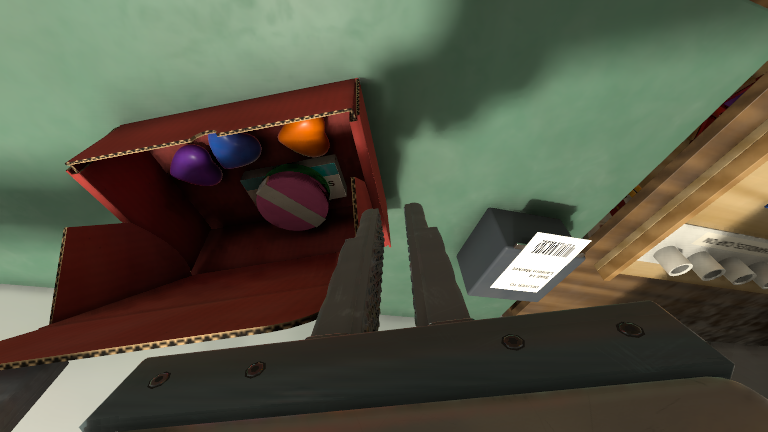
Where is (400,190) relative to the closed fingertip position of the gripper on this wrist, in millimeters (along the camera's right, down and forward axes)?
(14, -37, 190)

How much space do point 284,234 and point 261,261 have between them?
4.4 centimetres

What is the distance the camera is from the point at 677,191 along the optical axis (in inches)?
16.92

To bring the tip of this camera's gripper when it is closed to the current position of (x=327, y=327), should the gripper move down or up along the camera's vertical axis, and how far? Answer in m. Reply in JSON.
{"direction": "down", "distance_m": 0.031}

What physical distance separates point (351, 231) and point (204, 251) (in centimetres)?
19.1

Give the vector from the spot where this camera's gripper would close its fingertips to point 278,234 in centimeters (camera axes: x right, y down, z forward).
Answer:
(-14.0, 1.9, 18.4)

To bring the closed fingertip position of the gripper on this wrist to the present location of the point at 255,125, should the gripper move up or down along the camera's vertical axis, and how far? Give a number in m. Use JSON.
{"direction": "up", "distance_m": 0.075}

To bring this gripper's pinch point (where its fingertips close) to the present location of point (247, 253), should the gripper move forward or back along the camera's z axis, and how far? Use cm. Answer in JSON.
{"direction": "forward", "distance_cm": 16.8}

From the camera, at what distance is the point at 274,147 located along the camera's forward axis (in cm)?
34.1

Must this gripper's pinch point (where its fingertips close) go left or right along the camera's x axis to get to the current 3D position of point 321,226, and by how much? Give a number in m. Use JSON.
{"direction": "left", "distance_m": 0.085}

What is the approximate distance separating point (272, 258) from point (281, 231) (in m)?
0.043

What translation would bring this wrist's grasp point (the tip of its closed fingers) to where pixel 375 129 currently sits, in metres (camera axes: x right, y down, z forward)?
(-0.016, -0.098, 0.129)

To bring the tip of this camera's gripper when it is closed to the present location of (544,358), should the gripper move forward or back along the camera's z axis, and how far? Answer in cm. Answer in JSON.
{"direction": "back", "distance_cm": 14.6}

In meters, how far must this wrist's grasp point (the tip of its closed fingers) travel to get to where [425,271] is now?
0.091

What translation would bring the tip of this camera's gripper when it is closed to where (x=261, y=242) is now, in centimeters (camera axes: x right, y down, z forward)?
(-15.9, 2.9, 17.8)

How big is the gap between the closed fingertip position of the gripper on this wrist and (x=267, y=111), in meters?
0.152

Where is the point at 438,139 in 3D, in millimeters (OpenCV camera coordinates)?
(61, -86, 350)

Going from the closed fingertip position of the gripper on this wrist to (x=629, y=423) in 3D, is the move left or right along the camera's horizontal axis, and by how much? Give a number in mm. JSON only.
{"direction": "right", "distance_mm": 31}

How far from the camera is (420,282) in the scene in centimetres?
11.5

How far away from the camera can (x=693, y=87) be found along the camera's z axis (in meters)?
0.325
